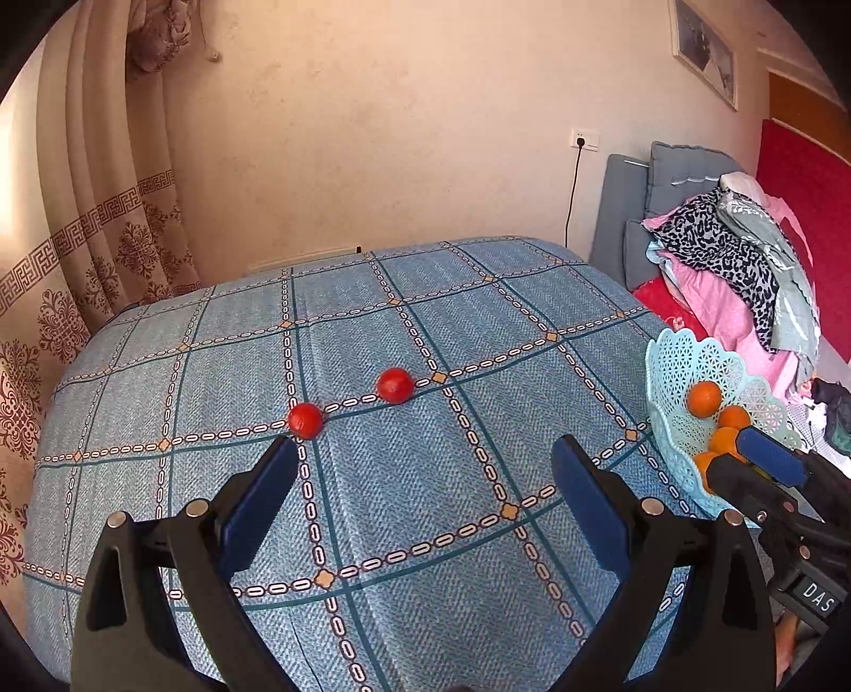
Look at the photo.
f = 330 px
(1) With x increasing rightward in the image, would sorting the list [the red tomato at [394, 385], the wall socket] by descending x leave it unchanged?
Solution: No
(2) If this scene were split into depth-ordered layers for compositing, would the layer for the red tomato at [394, 385] sit below the layer for the wall socket?
Solution: No
(3) If this photo were printed on thin paper and held up to a light, would the orange fruit at [701, 393] look to the left or right of the red tomato at [394, 385] when seen from the back?
Solution: Left
(4) If this photo were converted to a disparity image with closer points shown lighter, which would be lighter, the red tomato at [394, 385] or the wall socket?
Solution: The red tomato
(5) If arms enter from the left and right edges of the photo and the nearer arm always does the grasp, should the right arm take the wall socket?
Solution: Yes
